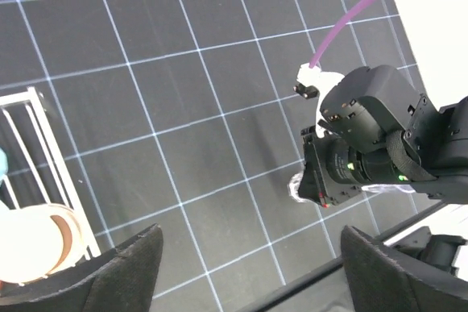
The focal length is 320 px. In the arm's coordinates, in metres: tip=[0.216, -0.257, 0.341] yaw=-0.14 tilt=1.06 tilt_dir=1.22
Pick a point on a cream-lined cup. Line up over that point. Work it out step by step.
Cream-lined cup: pixel (42, 239)
Going straight down, the gripper lands at: (172, 239)
Offset right in the image ≈ -0.130 m
Offset up in the image ≈ -0.001 m
Image right, in the arm's axes = (cos(yaw), sin(yaw)) = (cos(-0.14), sin(-0.14)) = (0.990, -0.140)
Image up, in the arm's axes = (-sin(yaw), cos(yaw)) = (0.140, 0.990)
Move = offset right × image right + offset up × image up = -0.130 × (0.990, -0.140) + (-0.001) × (0.140, 0.990) = (-0.129, 0.017) m
Goal = tip + move = (0.216, -0.257) + (-0.129, 0.017) = (0.087, -0.240) m
Length of the move = √((-0.129)² + 0.017²) = 0.130 m
Lined up to begin with (within 0.02 m)? 0.130 ≥ 0.02, so no
